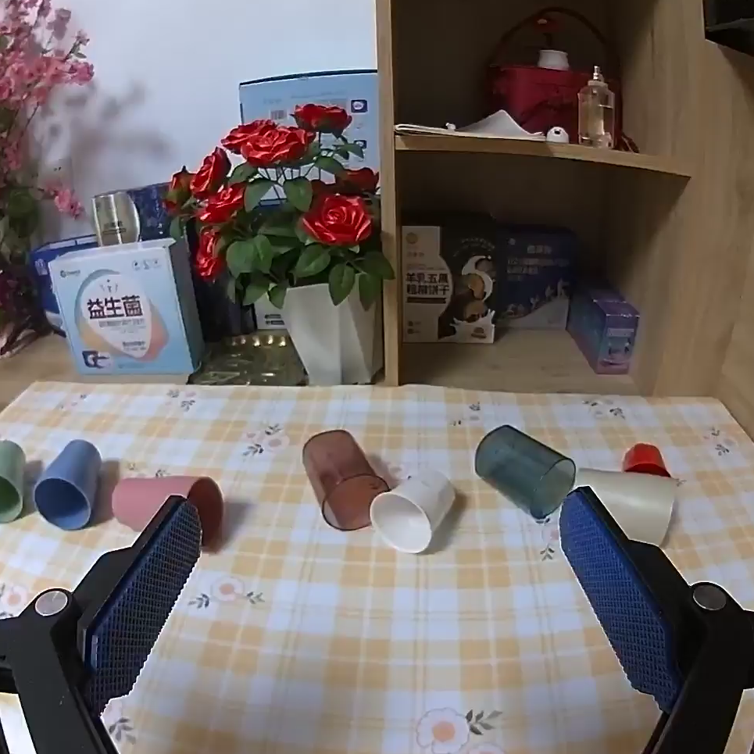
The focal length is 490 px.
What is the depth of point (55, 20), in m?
0.71
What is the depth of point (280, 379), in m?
0.79
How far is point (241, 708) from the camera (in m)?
0.29
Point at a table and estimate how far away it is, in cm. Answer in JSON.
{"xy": [384, 752], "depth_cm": 26.3}
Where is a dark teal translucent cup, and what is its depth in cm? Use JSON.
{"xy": [523, 472], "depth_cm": 45.6}
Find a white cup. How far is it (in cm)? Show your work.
Position in the image: (414, 509)
Edges: (389, 545), (433, 470)
Size in the image = √((433 - 389)² + (545 - 470)²) = 87 px
True size ≈ 8.4 cm
Distance from the camera = focal length × true size / size in the image = 490 × 8.4 / 87 = 47.3 cm
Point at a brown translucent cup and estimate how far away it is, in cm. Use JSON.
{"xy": [341, 481], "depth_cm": 43.5}
